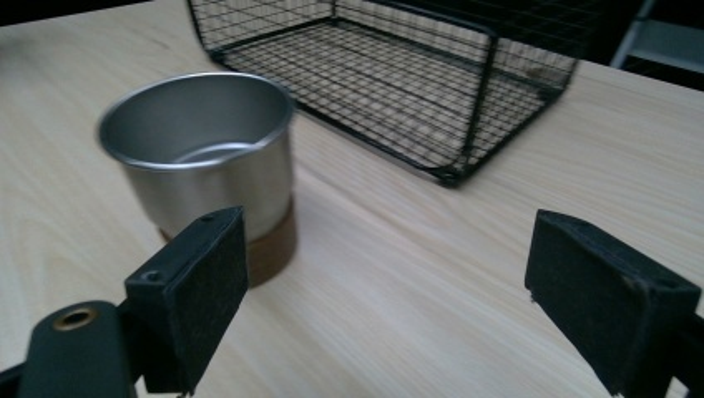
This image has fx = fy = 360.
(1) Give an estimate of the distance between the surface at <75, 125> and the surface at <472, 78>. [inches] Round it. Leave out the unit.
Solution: 15
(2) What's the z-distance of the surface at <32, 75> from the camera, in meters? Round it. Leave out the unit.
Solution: 0.36
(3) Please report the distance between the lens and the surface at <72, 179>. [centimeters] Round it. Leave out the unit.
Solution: 24
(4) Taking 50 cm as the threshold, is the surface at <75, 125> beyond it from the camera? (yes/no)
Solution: No
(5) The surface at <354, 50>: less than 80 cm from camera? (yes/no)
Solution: Yes
